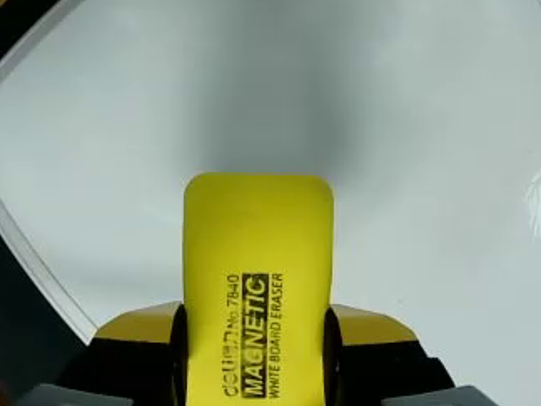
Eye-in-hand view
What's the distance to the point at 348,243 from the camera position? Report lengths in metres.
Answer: Looks like 0.21 metres.
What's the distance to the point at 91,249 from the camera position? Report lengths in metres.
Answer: Looks like 0.20 metres.
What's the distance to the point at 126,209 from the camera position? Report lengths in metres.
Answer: Looks like 0.20 metres.
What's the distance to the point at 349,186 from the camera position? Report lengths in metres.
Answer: Looks like 0.21 metres.
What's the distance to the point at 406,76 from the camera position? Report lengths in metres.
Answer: Looks like 0.20 metres.
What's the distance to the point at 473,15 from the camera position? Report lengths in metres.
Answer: Looks like 0.20 metres.
